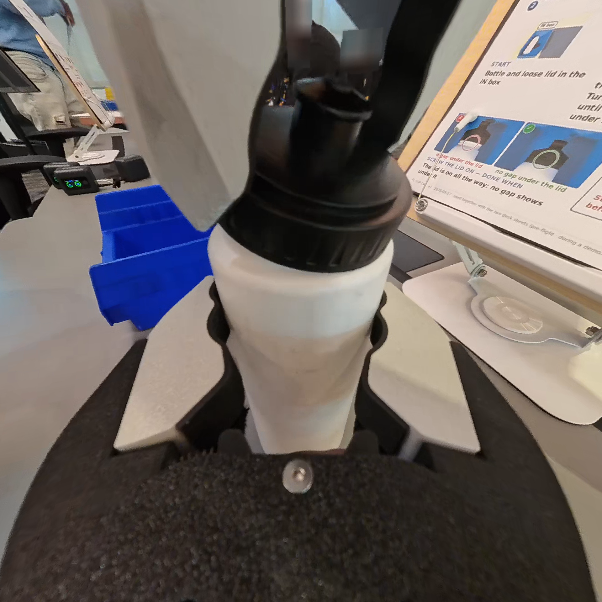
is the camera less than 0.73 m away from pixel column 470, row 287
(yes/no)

yes

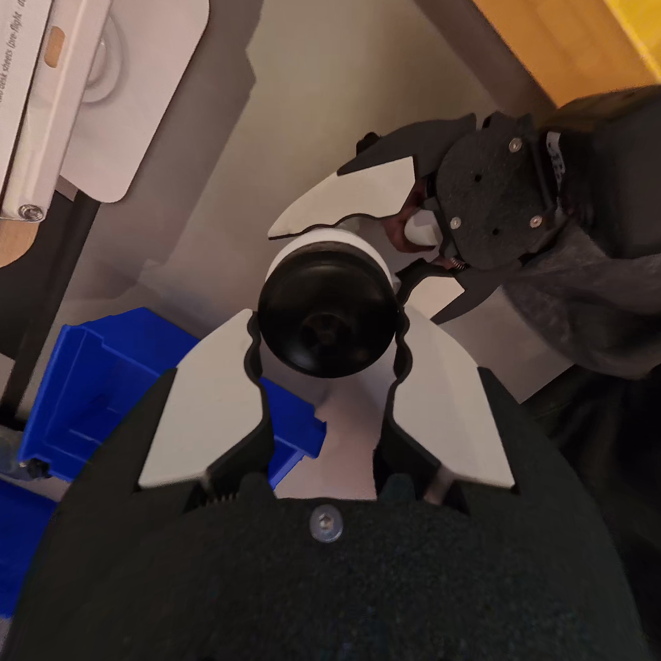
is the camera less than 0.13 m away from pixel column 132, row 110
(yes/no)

no

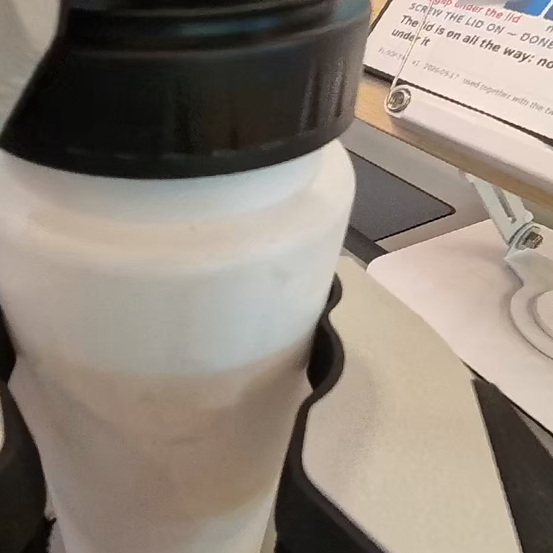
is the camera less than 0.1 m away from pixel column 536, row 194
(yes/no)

no

